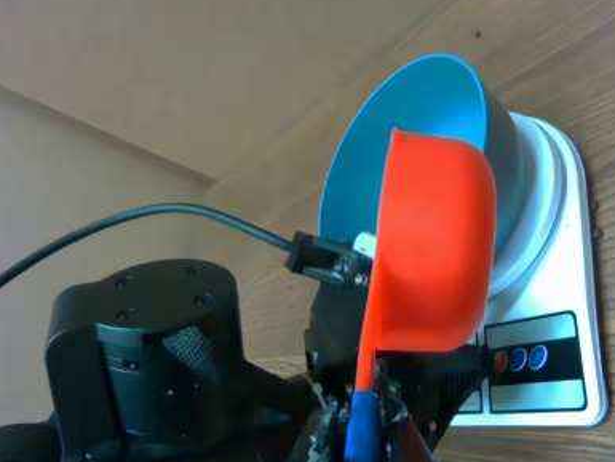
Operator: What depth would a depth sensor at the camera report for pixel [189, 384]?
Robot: approx. 19.5 centimeters
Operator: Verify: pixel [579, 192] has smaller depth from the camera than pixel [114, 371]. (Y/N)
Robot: N
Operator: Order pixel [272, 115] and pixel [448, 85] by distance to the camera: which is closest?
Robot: pixel [448, 85]
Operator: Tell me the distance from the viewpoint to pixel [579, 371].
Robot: approx. 26.7 centimeters
